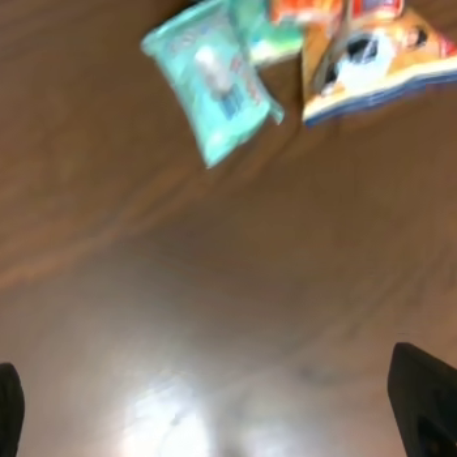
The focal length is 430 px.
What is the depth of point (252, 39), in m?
0.358
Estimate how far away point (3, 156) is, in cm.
38.8
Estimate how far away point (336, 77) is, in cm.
34.3
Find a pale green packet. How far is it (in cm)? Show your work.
Pixel: (193, 47)
Edge pixels: (179, 99), (246, 61)
Span in the image = sqrt((246 - 179)**2 + (99 - 61)**2) = 77 px
Real span ~ 6.5 cm
Depth = focal length * real span / span in the image = 430 * 6.5 / 77 = 36.3 cm
